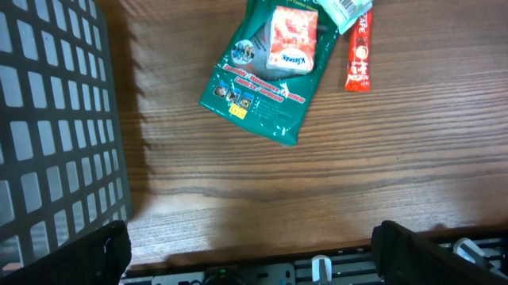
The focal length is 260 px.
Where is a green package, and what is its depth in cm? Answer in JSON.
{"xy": [259, 95], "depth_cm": 33.3}
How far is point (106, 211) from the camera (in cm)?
27.3
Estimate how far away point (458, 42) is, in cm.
34.9
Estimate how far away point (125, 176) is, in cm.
34.6
